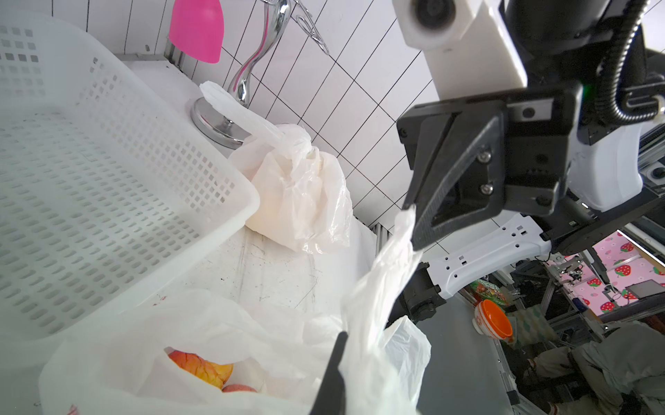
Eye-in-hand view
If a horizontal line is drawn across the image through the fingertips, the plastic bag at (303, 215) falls above it.
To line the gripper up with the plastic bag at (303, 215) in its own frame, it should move 6.6 centimeters to the left and 9.4 centimeters down.
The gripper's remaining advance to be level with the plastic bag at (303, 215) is 27.3 centimeters.
